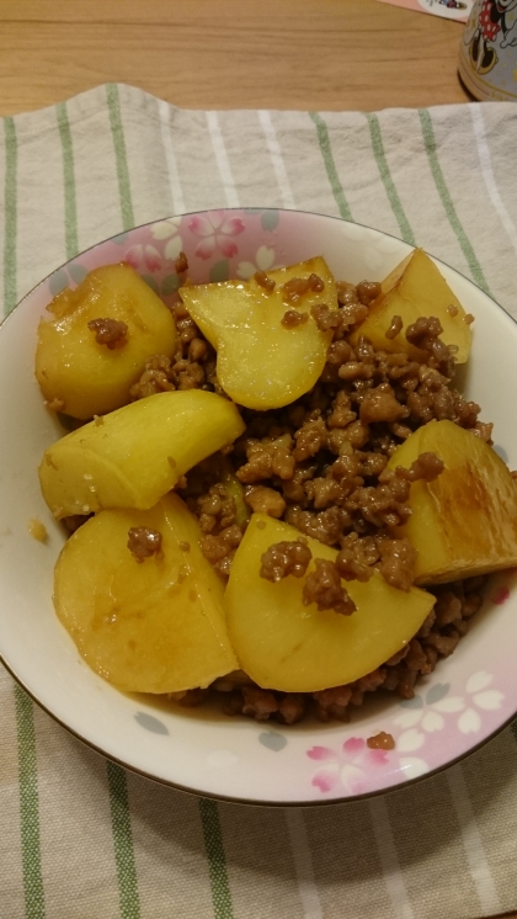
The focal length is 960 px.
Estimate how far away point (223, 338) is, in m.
0.322
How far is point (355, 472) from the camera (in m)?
0.302
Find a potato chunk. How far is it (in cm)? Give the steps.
Position in the image: (310, 630)
Edges: (224, 595), (404, 644)
Span in pixels = sqrt((404 - 224)^2 + (644 - 595)^2) = 187 px
Physical span ≈ 5.4 cm
Distance = focal length * physical span / span in pixels = 960 * 5.4 / 187 = 27.7 cm
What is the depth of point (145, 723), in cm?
28.1
